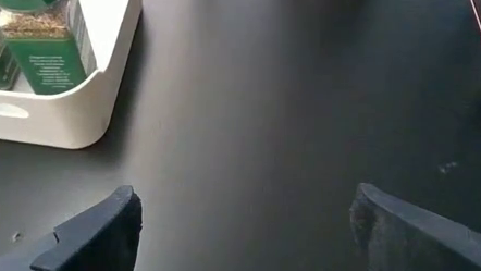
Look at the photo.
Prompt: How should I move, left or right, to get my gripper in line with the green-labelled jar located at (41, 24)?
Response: left

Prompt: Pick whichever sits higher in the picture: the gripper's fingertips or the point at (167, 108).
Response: the point at (167, 108)

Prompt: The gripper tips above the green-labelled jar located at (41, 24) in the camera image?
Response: no

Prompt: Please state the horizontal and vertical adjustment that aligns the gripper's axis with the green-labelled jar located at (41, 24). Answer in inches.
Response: left 4.4 in, up 2.0 in

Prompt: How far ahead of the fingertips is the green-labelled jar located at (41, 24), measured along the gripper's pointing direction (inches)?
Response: about 4.8 in

